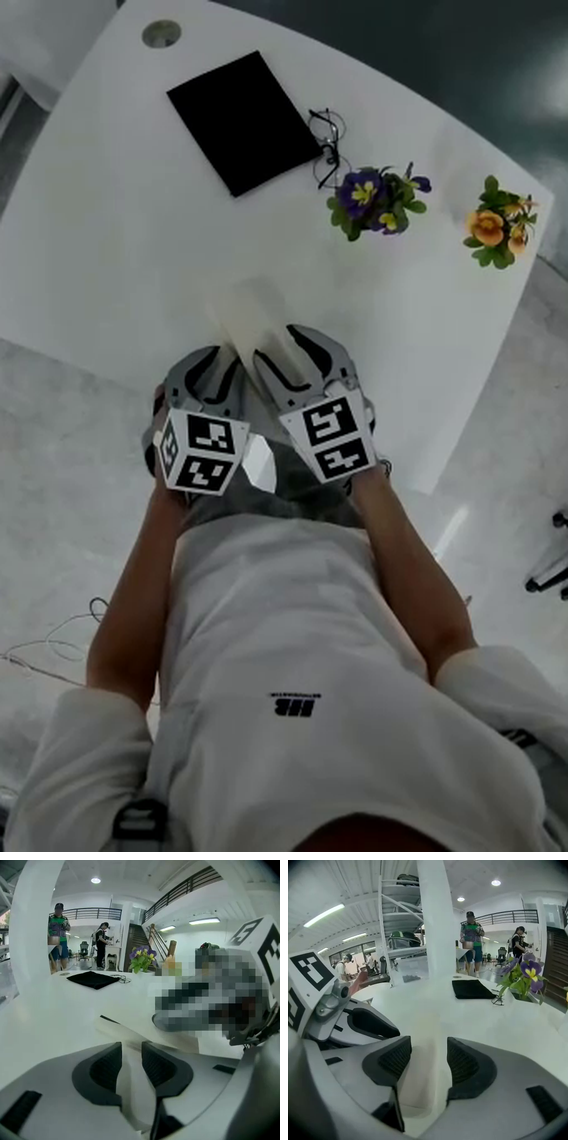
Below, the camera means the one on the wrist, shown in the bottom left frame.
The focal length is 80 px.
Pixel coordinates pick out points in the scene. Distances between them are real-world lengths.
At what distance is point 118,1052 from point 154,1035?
2.71 inches

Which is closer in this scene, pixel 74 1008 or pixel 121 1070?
pixel 121 1070

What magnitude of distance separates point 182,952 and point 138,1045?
411.8cm

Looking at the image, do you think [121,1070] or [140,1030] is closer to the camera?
[121,1070]

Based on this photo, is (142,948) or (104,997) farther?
(142,948)

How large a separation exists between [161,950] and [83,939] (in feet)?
14.911

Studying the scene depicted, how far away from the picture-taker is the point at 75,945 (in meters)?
3.723

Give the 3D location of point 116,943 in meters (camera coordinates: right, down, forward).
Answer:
(-0.667, -1.673, 2.176)

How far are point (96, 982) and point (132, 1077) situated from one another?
0.309 m

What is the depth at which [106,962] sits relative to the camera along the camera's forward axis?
7.236 ft

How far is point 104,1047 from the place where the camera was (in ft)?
0.282

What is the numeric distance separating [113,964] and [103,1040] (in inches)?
124.30

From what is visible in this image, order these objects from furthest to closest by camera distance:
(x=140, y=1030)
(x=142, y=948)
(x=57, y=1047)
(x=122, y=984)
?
(x=122, y=984), (x=142, y=948), (x=140, y=1030), (x=57, y=1047)

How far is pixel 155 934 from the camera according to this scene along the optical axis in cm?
320.8

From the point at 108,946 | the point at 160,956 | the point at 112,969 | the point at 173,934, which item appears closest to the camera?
the point at 108,946

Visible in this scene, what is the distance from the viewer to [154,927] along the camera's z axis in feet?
11.628

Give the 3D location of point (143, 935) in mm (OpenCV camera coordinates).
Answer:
(254, -3269, 3717)

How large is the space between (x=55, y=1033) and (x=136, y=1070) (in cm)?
13.7

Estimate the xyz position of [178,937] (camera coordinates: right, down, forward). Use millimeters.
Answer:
(1796, -2808, 3238)

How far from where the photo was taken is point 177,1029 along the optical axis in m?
0.094

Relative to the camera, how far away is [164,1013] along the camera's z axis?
9.8 cm

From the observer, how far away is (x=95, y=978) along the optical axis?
0.321 metres

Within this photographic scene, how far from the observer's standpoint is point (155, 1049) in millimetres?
87
